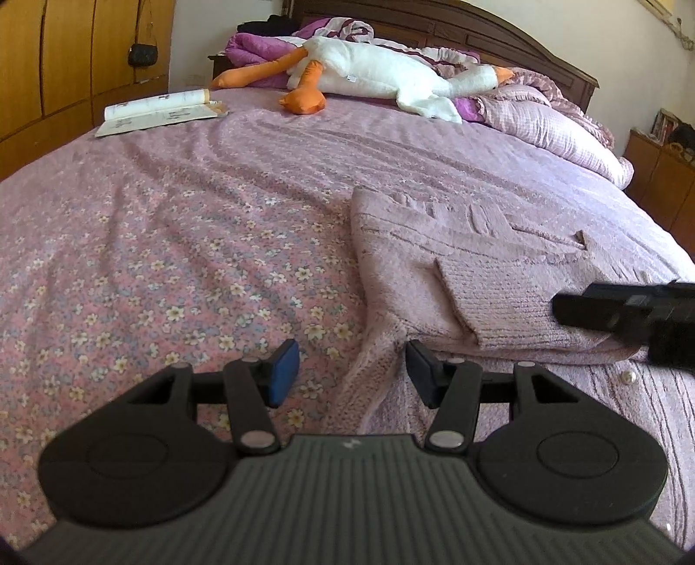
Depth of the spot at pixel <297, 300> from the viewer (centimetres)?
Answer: 19.6
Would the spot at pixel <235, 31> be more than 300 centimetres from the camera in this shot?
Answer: No
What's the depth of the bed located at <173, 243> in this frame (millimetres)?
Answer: 220
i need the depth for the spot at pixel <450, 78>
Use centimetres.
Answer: 108.5
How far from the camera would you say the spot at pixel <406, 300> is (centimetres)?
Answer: 18.2
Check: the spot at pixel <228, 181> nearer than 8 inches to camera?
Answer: No
